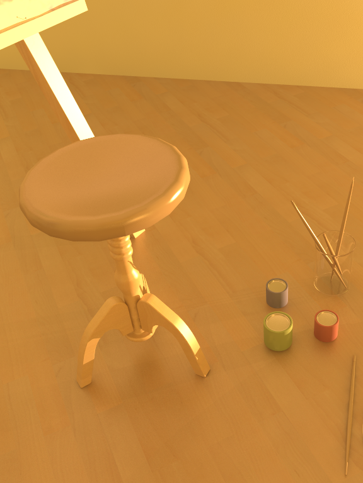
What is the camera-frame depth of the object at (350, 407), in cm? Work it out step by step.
Edges: (354, 355), (346, 474)
Physical span parallel to the image plane ≈ 27.1 cm
Span in the image = √((354 - 346)² + (474 - 355)²) = 119 px
Focal length ≈ 560 px
Distance from the camera = focal length · physical span / span in the image = 560 · 27.1 / 119 = 127.5 cm
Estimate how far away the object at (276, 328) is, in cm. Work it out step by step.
Edges: (278, 311), (278, 351)
Physical span parallel to the image plane ≈ 10.1 cm
Span in the image = 351 - 311 = 40 px
Distance from the camera = focal length · physical span / span in the image = 560 · 10.1 / 40 = 141.4 cm
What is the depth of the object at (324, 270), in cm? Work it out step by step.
Edges: (337, 230), (328, 294)
Physical span parallel to the image plane ≈ 17.9 cm
Span in the image = √((337 - 328)² + (294 - 230)²) = 65 px
Distance from the camera = focal length · physical span / span in the image = 560 · 17.9 / 65 = 154.2 cm
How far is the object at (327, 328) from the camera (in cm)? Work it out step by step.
Edges: (326, 310), (326, 342)
Physical span parallel to the image plane ≈ 8.2 cm
Span in the image = 342 - 310 = 32 px
Distance from the camera = focal length · physical span / span in the image = 560 · 8.2 / 32 = 143.5 cm
